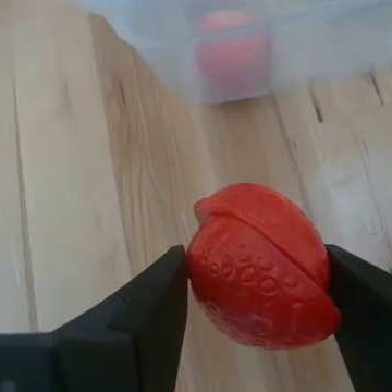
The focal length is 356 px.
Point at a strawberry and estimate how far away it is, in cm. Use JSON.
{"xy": [260, 265], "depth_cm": 8.5}
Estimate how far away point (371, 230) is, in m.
0.139
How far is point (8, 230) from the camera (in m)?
0.160
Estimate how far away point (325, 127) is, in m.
0.151
